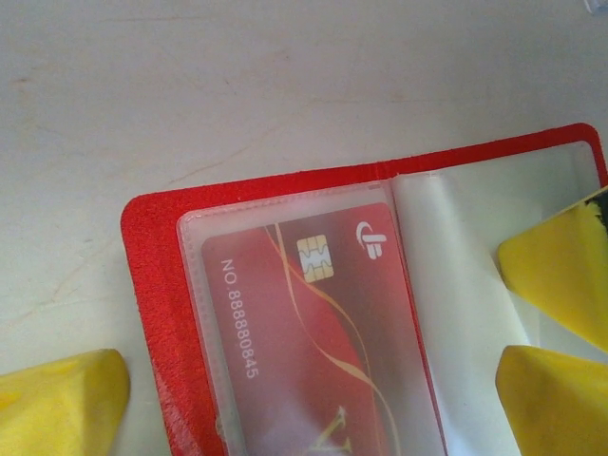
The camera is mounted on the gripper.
> What depth would a depth sensor at the camera report for the card holder at (153, 286), in cm? Leave out the unit.
8.4
> What's the camera's distance to point (519, 47), in cm? Leave out the unit.
13.6
> Give me the range from the camera to point (560, 320). (in cm) Leave out the unit.
9.7
